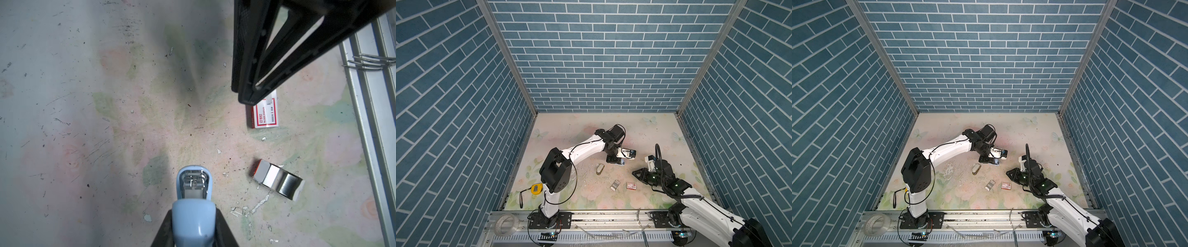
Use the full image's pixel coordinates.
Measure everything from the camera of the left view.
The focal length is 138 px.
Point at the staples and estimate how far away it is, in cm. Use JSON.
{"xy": [271, 176], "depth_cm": 18.3}
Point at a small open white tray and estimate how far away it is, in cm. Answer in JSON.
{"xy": [297, 191], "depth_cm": 17.4}
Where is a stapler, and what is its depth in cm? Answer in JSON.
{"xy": [192, 192], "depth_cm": 9.3}
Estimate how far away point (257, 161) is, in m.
0.19
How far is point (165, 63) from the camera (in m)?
0.20
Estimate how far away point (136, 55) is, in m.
0.20
